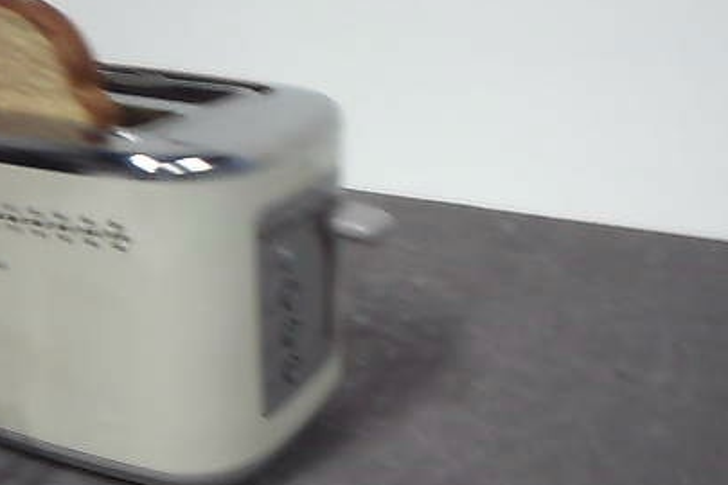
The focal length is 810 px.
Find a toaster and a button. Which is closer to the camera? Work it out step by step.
Toaster: at (87, 277), depth ~ 35.2 cm
Button: at (360, 220), depth ~ 39.5 cm
Compare the depths: 35.2 < 39.5
Closer to the camera: toaster
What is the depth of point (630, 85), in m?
0.706
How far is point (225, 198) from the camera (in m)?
0.335
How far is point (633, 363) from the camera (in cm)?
54.6
